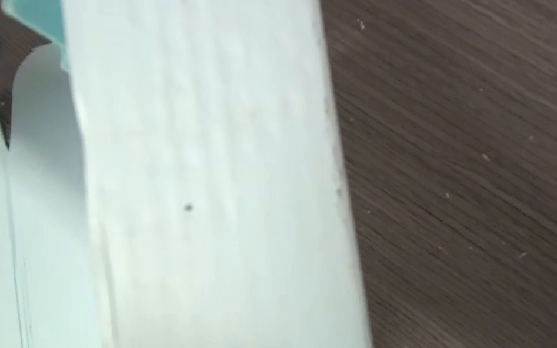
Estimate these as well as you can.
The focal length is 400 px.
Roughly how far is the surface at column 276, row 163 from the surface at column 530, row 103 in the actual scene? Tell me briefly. Around 131 mm, point to point.
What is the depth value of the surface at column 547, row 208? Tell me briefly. Its depth is about 143 mm.
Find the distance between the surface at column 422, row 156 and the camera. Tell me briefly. 153 mm from the camera.
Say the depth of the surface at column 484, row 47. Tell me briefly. 150 mm, roughly.
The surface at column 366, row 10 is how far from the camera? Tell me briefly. Roughly 160 mm from the viewpoint.
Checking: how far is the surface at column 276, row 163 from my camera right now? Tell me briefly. About 59 mm.
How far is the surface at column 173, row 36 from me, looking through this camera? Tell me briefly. The camera is 61 mm from the surface at column 173, row 36.
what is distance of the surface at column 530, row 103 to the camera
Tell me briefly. Around 146 mm.
